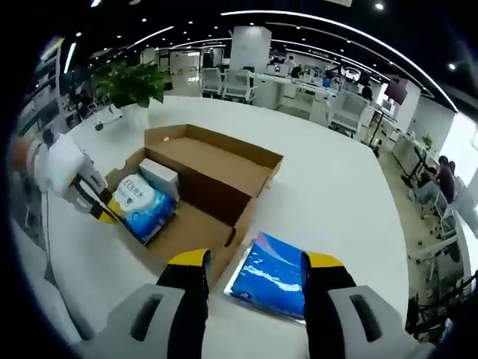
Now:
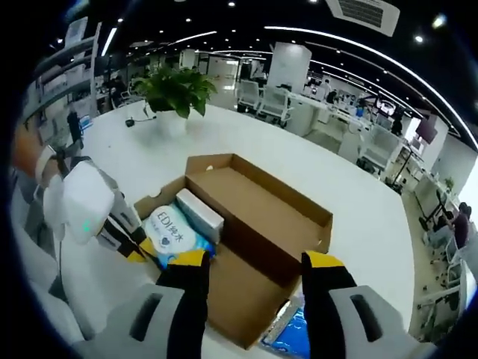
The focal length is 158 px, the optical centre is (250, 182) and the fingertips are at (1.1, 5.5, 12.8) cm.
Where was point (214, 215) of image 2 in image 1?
[169, 172]
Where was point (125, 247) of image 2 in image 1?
[95, 208]
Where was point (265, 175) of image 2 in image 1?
[216, 135]
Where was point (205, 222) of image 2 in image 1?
[161, 179]
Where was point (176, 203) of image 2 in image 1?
[140, 172]
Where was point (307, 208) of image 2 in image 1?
[257, 156]
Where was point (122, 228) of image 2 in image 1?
[93, 190]
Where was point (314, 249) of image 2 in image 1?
[263, 186]
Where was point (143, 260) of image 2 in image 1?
[113, 221]
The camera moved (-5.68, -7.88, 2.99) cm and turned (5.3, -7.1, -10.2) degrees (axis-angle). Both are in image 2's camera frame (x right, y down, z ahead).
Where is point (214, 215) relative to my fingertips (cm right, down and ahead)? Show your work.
Match in image 1: (169, 172)
Lens distortion: too large to triangulate
Estimated depth ≈ 27.8 cm
Right of the camera ≈ -6.6 cm
Down from the camera ≈ 6.0 cm
From the fingertips = (right, down, depth) - fingertips = (-6.6, 6.0, 27.8) - (1.1, 5.5, 12.8) = (-7.7, 0.5, 15.0) cm
Would closing now pinch that exact spot? no
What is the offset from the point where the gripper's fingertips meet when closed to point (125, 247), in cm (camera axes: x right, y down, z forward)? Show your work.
Match in image 1: (95, 208)
Lens distortion: too large to triangulate
Estimated depth ≈ 16.0 cm
Right of the camera ≈ -18.1 cm
Down from the camera ≈ 9.3 cm
From the fingertips = (right, down, depth) - fingertips = (-18.1, 9.3, 16.0) - (1.1, 5.5, 12.8) = (-19.2, 3.8, 3.2) cm
Would closing now pinch that exact spot? no
